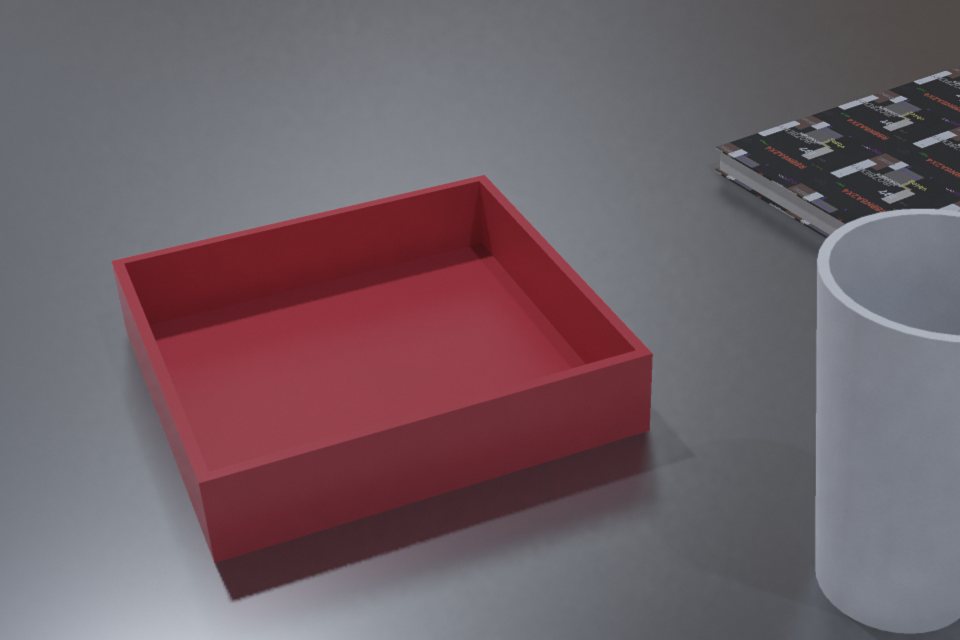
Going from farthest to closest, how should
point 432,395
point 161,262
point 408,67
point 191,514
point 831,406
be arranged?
point 408,67, point 161,262, point 432,395, point 191,514, point 831,406

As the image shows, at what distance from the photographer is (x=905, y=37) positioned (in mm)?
774

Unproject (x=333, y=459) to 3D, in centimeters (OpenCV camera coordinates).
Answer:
(-4.7, 4.4, 44.0)

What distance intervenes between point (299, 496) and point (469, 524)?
0.185ft

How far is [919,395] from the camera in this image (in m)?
0.350

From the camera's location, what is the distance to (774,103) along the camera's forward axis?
70.9 cm

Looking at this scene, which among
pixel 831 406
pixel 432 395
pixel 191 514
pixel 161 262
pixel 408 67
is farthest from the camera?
pixel 408 67

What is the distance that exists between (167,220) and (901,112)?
1.153 ft

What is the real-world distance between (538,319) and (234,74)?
30.3cm

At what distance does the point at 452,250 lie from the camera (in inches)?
23.33

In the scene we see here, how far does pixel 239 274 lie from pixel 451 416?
0.147m

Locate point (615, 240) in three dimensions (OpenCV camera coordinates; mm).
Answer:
(59, -35, 601)

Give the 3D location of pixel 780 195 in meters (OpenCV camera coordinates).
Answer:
(0.134, -0.055, 0.616)

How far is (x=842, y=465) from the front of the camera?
38.3cm

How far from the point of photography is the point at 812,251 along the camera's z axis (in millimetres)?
587

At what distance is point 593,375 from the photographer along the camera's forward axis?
0.466 meters

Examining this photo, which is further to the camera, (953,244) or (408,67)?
(408,67)

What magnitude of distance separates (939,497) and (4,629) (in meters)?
0.276

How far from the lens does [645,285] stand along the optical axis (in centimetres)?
56.9

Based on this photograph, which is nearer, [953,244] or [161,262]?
[953,244]

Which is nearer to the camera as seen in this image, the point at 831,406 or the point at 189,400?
the point at 831,406

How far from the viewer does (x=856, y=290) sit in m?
0.395

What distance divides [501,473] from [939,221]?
0.168 meters
